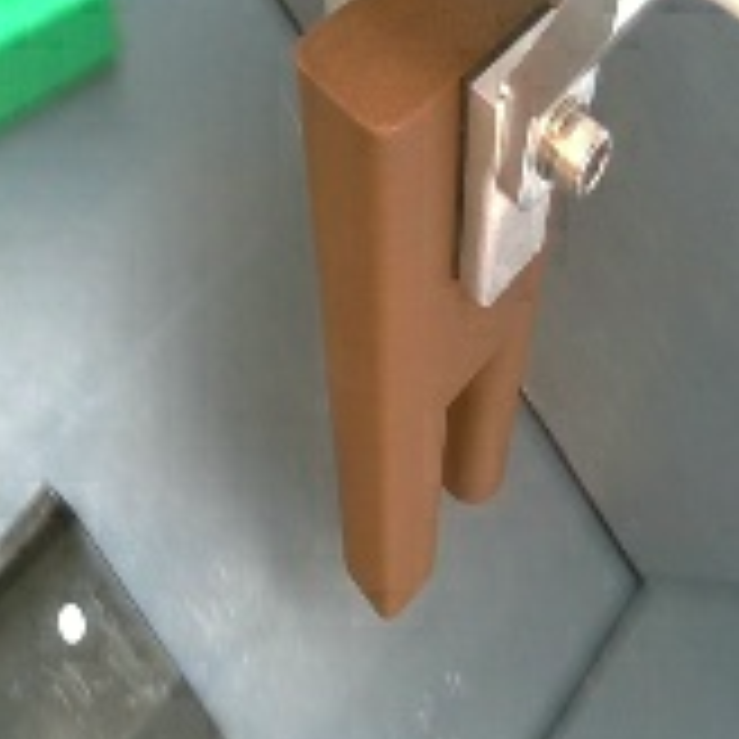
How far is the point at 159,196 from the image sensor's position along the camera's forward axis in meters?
0.365

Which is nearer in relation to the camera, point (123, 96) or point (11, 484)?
point (11, 484)

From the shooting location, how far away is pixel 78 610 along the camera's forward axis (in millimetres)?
311

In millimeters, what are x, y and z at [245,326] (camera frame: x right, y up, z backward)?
(-63, 17, -366)

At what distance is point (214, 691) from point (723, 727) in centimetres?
24.8

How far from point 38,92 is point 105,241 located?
6.3 centimetres

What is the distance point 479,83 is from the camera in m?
0.117

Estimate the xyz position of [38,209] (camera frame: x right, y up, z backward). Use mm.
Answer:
(-160, 58, -347)

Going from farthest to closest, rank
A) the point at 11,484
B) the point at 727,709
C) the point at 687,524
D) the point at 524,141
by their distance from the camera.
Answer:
the point at 687,524
the point at 727,709
the point at 11,484
the point at 524,141

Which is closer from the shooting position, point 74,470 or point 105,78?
point 74,470

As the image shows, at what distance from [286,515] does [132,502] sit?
72 mm

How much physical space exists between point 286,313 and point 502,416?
18.4 cm

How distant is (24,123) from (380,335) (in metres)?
0.283

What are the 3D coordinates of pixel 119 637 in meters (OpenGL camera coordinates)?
(-0.110, -0.089, -0.319)

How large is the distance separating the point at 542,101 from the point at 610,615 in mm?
335

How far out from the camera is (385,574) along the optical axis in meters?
0.209

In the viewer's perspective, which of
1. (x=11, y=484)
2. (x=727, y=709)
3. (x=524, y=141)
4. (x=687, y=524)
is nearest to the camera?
(x=524, y=141)

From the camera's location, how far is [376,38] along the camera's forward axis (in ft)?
0.407

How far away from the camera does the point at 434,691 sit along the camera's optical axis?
360 mm

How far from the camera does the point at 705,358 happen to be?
353 mm

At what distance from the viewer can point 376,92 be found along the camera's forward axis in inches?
4.63

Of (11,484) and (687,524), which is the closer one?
(11,484)

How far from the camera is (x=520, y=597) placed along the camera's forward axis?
1.253 ft
